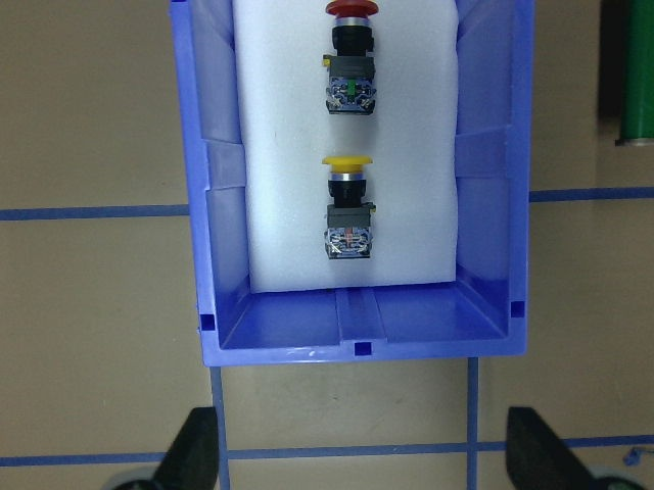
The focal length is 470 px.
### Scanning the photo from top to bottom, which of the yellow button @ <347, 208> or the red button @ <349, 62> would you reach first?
the red button

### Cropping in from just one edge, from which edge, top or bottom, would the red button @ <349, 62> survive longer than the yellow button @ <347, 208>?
bottom

